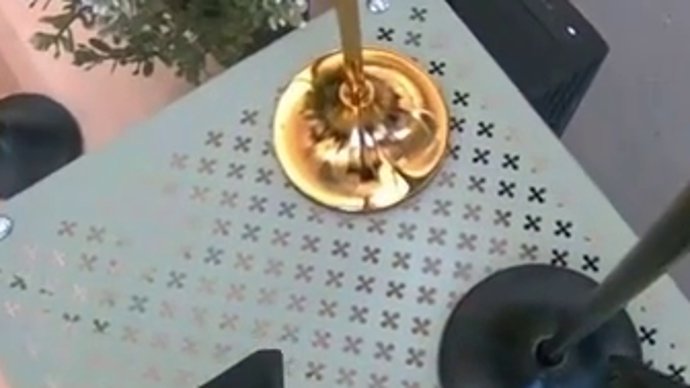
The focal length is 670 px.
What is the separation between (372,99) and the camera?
0.781 ft

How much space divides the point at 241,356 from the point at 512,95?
140 millimetres

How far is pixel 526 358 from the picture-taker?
0.207m

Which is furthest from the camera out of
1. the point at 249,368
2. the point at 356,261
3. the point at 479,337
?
the point at 356,261

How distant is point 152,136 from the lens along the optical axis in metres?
0.262

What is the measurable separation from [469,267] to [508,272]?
0.016 m

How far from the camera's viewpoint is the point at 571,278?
220 millimetres

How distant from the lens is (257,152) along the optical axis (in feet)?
0.844

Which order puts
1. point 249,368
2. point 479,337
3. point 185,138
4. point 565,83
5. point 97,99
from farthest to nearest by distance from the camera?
1. point 565,83
2. point 97,99
3. point 185,138
4. point 479,337
5. point 249,368

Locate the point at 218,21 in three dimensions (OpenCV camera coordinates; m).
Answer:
(-0.053, -0.073, 0.299)

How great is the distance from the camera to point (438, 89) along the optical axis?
253 mm

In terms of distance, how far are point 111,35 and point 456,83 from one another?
14.9 cm

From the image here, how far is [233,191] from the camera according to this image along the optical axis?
9.95 inches

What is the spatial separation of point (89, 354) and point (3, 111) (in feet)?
0.750

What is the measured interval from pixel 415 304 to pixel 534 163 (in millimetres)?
70

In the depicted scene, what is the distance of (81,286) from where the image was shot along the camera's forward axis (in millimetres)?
244

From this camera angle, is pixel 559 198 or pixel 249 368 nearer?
pixel 249 368

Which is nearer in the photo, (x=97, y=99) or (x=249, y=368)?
(x=249, y=368)

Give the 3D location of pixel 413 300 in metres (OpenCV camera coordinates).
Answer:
(0.025, 0.038, 0.234)

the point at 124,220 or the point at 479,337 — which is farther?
the point at 124,220

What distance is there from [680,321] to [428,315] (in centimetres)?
8.8

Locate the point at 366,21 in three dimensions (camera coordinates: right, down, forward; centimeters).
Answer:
(0.9, -6.8, 27.4)

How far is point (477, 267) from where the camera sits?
0.237 meters
